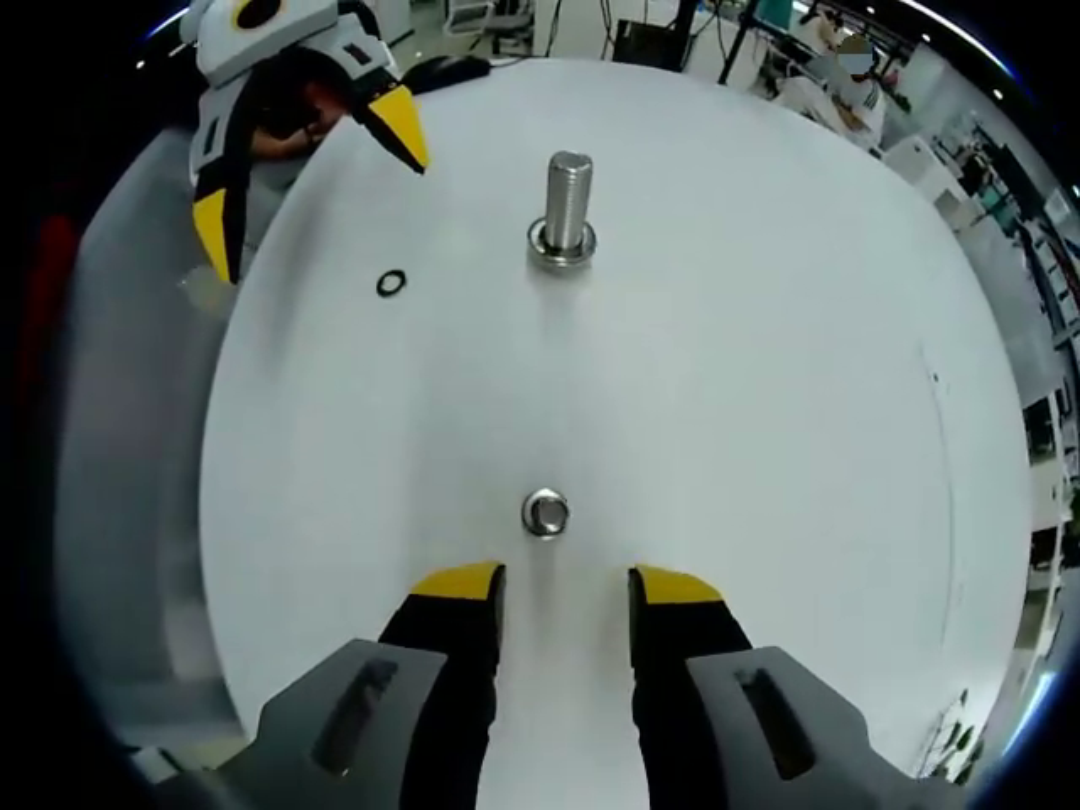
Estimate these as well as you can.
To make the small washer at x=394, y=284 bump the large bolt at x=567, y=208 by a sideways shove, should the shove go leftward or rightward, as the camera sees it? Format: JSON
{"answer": "rightward"}
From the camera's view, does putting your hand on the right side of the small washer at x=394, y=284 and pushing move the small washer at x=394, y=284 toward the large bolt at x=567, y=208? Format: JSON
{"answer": "no"}
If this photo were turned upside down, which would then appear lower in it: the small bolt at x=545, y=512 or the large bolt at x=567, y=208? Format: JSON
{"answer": "the large bolt"}
